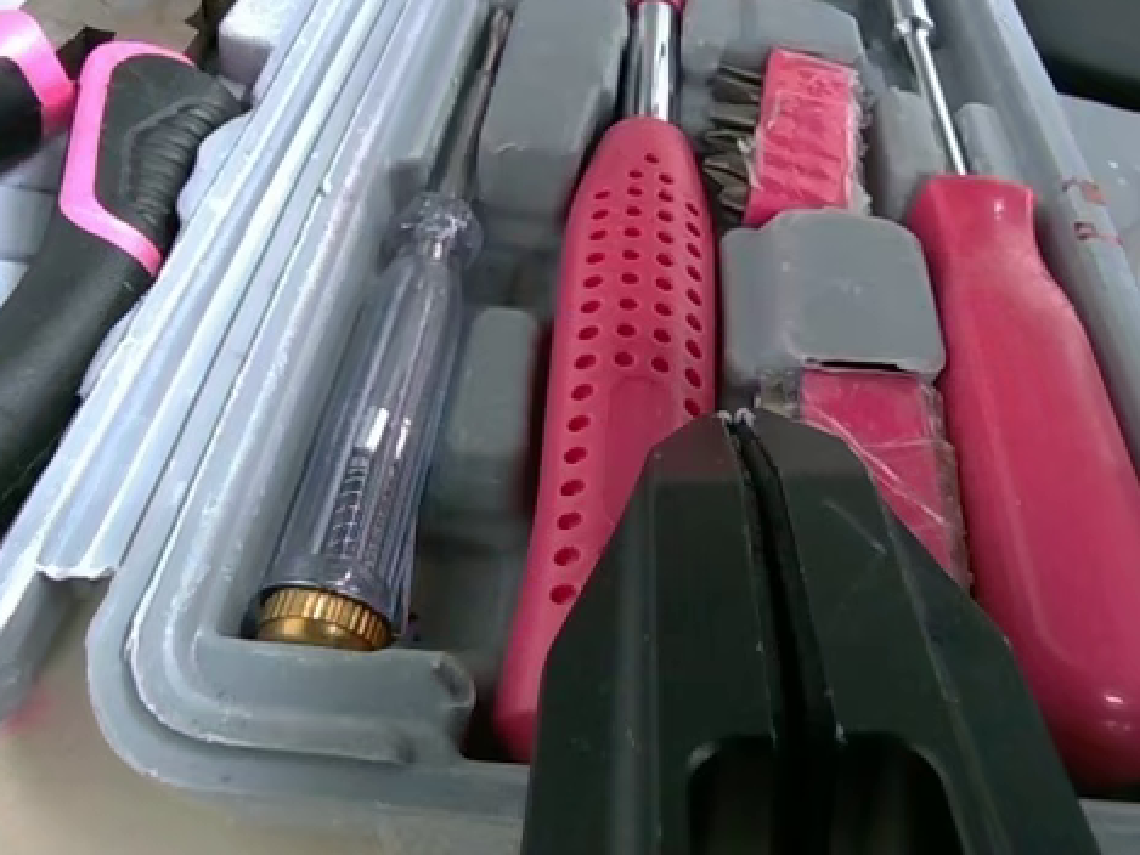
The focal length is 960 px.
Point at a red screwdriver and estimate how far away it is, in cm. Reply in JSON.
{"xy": [1031, 423], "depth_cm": 11.6}
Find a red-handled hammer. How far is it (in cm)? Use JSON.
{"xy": [638, 312], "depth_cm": 11.9}
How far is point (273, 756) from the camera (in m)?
0.080
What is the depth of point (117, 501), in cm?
9.2
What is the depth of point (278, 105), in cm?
13.5
